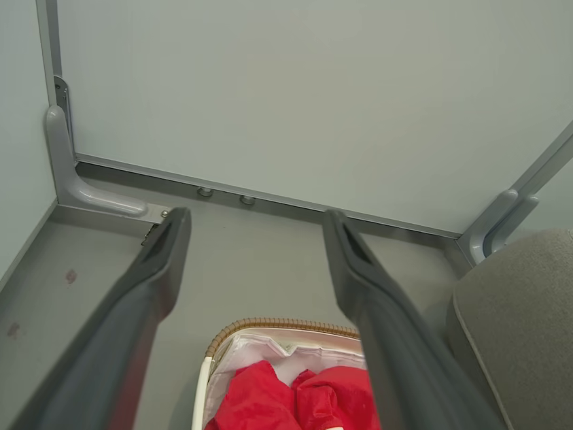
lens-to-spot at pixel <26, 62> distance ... 14.0 inches
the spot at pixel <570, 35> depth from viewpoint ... 22.2 inches
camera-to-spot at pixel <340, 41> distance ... 20.9 inches
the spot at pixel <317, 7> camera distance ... 19.4 inches
